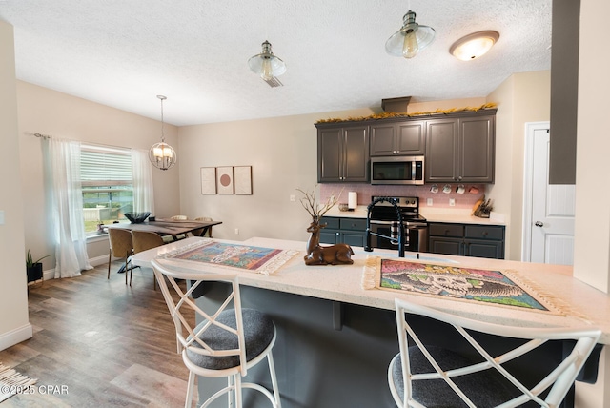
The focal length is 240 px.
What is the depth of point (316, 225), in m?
1.220
